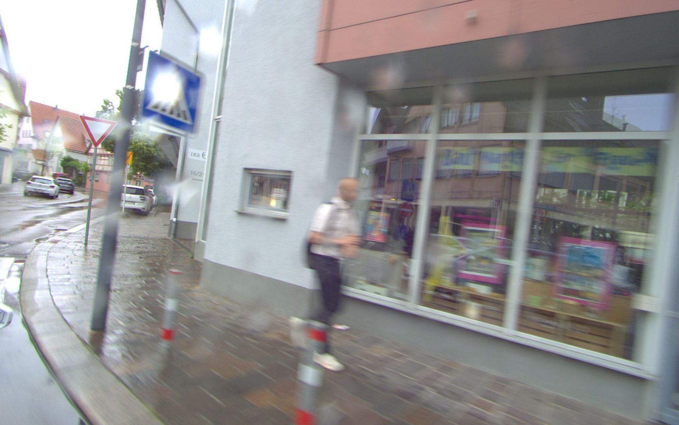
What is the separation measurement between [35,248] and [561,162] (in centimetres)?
1019

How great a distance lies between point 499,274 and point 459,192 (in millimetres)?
3058

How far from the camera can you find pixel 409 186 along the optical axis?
13045mm

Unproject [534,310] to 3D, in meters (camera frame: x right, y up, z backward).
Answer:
(2.25, -0.98, -4.06)

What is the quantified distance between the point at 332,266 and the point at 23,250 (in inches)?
315

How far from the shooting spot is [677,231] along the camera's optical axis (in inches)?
126

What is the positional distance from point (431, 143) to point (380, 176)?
405 centimetres

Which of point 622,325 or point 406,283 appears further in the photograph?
point 406,283

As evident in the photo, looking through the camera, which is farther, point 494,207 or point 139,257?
point 494,207

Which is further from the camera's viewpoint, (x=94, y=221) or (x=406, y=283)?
(x=94, y=221)

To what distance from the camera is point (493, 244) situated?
14.3 ft

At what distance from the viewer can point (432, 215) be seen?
4.47 m

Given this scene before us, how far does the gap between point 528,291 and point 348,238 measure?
2332 mm

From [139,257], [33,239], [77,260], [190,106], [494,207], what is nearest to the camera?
[190,106]

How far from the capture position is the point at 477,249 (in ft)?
14.7

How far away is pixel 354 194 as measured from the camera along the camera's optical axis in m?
3.58

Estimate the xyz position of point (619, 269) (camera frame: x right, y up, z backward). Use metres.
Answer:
(2.98, -0.49, -3.74)

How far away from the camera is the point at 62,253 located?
7658 millimetres

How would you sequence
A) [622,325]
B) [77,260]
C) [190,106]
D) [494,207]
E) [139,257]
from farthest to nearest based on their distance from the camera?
[494,207], [139,257], [77,260], [190,106], [622,325]

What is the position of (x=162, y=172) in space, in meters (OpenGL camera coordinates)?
(-18.56, 4.97, -36.37)

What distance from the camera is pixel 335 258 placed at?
11.6ft

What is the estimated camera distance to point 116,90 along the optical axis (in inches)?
148

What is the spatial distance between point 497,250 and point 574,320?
3.50ft
